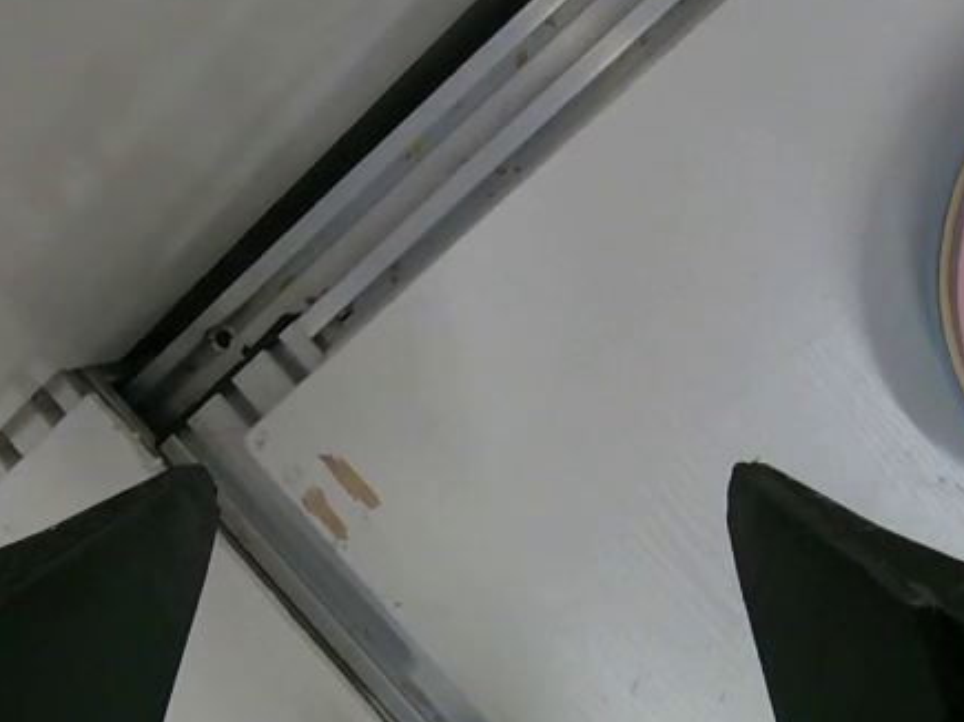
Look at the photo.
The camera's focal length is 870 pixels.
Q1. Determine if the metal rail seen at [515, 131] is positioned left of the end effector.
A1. No.

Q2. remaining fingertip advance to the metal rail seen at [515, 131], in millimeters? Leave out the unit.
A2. 225

